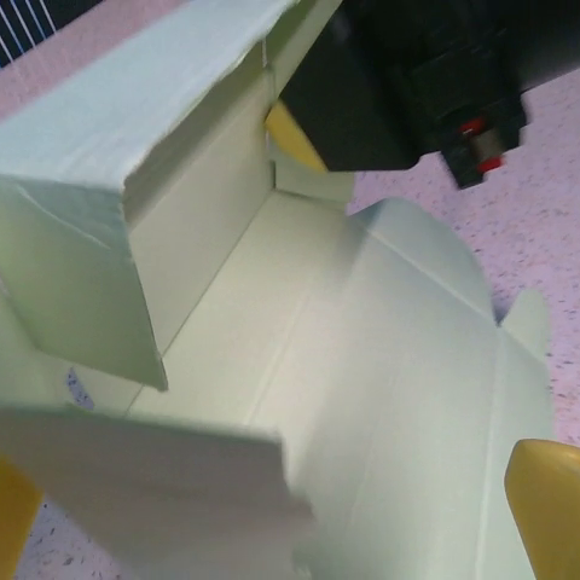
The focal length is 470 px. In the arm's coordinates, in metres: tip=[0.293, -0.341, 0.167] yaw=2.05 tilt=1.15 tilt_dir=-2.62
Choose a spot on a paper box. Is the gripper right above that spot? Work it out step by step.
Paper box: at (340, 363)
Where the gripper would land: (303, 576)
Gap right in the image ≈ 0.020 m
Gap up in the image ≈ 0.063 m
Image right, in the arm's axes = (cos(yaw), sin(yaw)) = (cos(2.05), sin(2.05)) = (-0.461, 0.887)
Image up, in the arm's axes = (-sin(yaw), cos(yaw)) = (-0.887, -0.461)
Move = gap right × image right + gap up × image up = 0.020 × (-0.461, 0.887) + 0.063 × (-0.887, -0.461) = (-0.065, -0.011) m
Target = tip + move = (0.293, -0.341) + (-0.065, -0.011) = (0.228, -0.352) m
Distance to move = √((-0.065)² + (-0.011)²) = 0.066 m
Lined up (within 0.02 m)? 0.066 ≥ 0.02, so no
